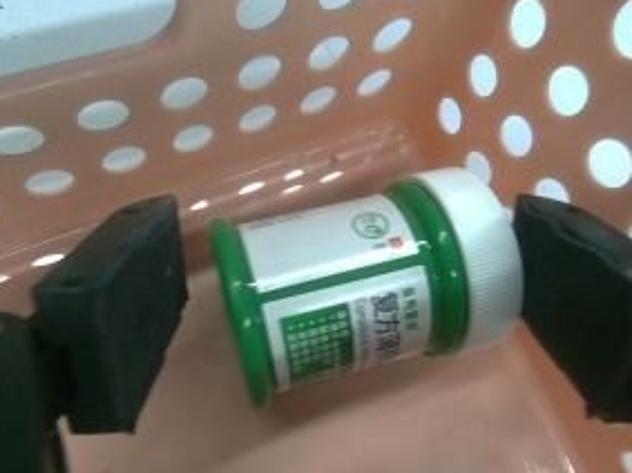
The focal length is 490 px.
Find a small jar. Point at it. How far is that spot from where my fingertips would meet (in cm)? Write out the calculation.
Where the fingertips would meet: at (341, 238), depth ≈ 10.8 cm
Small jar: at (374, 280), depth ≈ 8.7 cm
Ahead = object depth − fingertip depth = 8.7 − 10.8 = -2.1 cm
Right of the fingertips ≈ 0.5 cm
Down from the fingertips ≈ 0.8 cm
Total distance = √(ahead² + right² + down²) = √((-2.1)² + 0.5² + 0.8²) = 2.3 cm
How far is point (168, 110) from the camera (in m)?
0.092
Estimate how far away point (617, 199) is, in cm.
8.5
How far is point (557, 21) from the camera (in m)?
0.083
